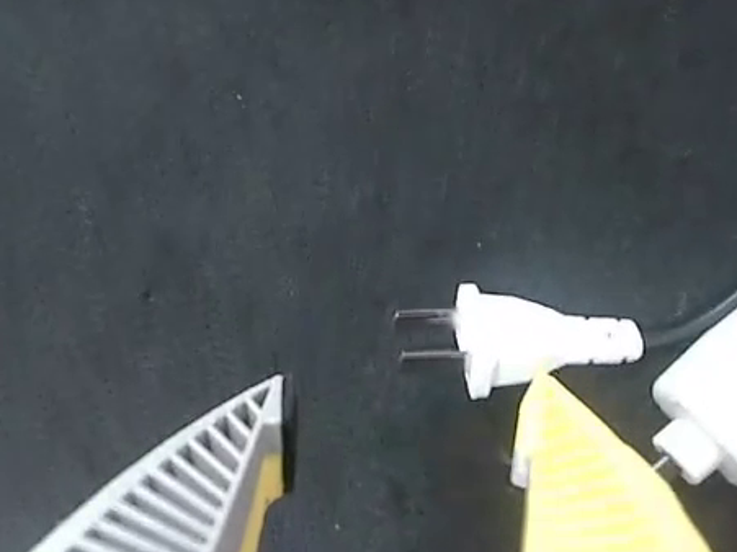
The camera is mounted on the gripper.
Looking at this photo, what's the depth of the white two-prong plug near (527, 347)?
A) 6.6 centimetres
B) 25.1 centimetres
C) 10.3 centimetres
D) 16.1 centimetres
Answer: D
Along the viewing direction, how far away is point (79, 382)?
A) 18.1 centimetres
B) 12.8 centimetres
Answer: A
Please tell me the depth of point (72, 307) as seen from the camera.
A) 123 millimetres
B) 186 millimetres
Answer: B
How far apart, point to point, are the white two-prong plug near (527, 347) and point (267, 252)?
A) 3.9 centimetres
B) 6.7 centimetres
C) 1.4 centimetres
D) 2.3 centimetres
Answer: B
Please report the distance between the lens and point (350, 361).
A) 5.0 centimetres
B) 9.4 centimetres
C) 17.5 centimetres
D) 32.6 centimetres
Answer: C
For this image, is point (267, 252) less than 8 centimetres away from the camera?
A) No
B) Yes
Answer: A
